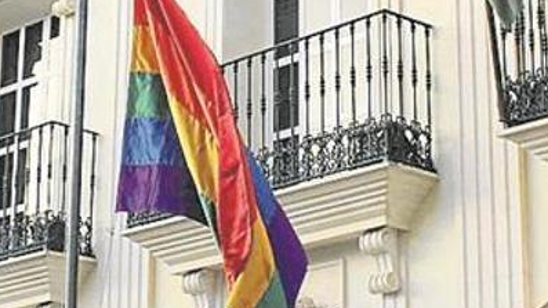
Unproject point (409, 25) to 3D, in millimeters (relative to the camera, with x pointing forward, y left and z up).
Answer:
(10524, -739, 702)

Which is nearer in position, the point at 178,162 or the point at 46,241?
the point at 178,162

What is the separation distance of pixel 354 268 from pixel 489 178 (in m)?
1.02

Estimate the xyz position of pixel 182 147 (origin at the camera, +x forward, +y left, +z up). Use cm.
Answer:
(955, 45, 3)

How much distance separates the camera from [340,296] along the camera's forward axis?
34.5ft

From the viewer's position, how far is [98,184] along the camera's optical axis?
12173mm

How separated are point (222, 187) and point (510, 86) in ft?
5.02

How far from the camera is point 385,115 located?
33.5 ft

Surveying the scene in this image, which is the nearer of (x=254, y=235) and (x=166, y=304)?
(x=254, y=235)

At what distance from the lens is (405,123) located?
33.5 ft

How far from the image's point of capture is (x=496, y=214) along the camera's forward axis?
9813 mm

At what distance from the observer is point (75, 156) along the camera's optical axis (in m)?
9.71

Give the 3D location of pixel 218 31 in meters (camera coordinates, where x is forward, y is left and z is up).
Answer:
(11.69, 0.34, 0.75)

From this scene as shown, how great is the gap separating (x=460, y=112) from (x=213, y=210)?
159 centimetres

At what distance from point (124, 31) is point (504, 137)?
3673 millimetres

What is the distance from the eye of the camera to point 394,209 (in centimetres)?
1012

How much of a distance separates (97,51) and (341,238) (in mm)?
2833

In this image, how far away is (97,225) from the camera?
1207 cm

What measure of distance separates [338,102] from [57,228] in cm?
229

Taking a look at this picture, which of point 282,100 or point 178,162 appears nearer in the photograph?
point 178,162

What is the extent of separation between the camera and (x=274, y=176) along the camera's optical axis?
421 inches
